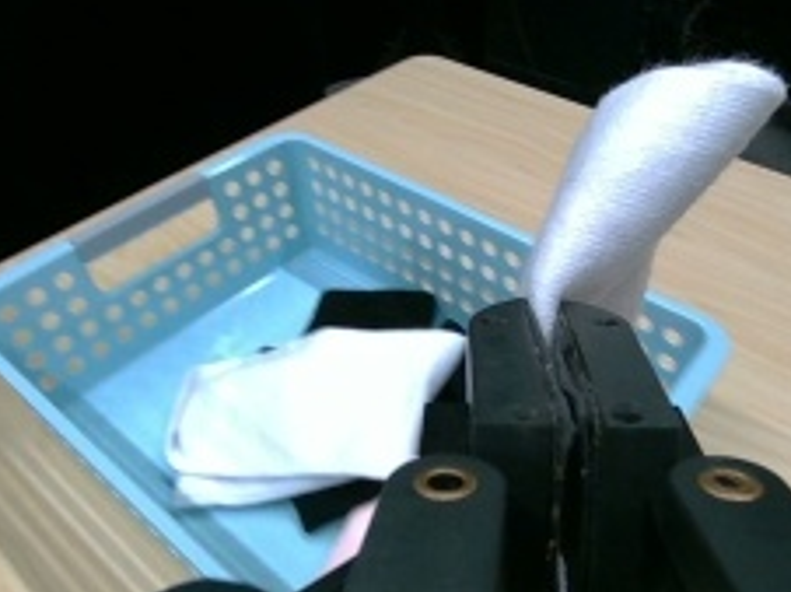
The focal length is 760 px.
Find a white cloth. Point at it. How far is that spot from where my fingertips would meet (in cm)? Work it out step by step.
Where the fingertips would meet: pixel (534, 358), depth: about 11.2 cm
White cloth: pixel (299, 415), depth: about 35.9 cm
Ahead = object depth - fingertip depth = 35.9 - 11.2 = 24.7 cm
Right of the fingertips: about -9.1 cm
Down from the fingertips: about 4.1 cm
Straight-line distance = sqrt(ahead^2 + right^2 + down^2) = sqrt(24.7^2 + (-9.1)^2 + 4.1^2) = 26.6 cm
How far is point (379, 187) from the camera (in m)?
0.425
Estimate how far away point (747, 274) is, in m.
0.477
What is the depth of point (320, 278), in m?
0.478
